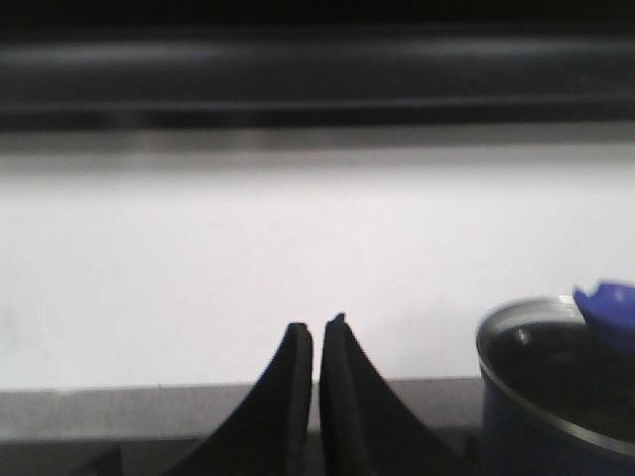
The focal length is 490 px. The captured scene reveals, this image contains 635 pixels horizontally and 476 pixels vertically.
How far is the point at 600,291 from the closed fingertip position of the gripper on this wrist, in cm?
28.2

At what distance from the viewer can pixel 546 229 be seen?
21.29 inches

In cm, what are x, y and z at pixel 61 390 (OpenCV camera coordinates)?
(-29.6, 19.8, 56.9)

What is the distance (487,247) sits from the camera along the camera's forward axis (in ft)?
1.780

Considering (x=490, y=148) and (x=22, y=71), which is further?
(x=490, y=148)

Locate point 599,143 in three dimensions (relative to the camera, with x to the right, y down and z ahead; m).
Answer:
(0.300, -0.080, 0.527)

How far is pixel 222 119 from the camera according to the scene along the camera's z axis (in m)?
0.438

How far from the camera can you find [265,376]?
0.087m

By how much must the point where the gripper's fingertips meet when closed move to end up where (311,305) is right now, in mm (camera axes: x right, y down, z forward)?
(-8, 66, 434)

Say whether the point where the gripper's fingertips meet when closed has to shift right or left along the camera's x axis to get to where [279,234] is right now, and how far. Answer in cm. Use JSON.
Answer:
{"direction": "left", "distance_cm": 4.2}

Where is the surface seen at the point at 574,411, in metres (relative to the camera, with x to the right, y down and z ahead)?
(0.139, 0.105, 0.268)

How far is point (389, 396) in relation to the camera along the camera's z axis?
0.273 feet

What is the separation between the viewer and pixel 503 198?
1.749 ft

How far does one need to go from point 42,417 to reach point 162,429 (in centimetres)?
13.6

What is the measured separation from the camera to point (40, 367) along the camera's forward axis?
56.0 centimetres

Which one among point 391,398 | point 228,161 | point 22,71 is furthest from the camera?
point 228,161

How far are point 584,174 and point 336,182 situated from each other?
0.878ft

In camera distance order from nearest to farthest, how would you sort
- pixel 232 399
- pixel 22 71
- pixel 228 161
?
1. pixel 22 71
2. pixel 228 161
3. pixel 232 399

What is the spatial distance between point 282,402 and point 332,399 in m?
0.015

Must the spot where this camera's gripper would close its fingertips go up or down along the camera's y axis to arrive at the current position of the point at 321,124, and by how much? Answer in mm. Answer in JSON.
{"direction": "up", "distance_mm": 119}

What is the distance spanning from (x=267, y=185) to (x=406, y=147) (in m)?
0.153

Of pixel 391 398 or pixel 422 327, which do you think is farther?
pixel 422 327

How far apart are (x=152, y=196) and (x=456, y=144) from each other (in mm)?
327

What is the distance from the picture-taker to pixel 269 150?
51.4 cm

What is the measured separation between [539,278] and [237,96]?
381 millimetres

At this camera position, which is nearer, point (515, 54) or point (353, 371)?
point (353, 371)

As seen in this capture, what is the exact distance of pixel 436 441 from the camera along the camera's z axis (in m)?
0.071
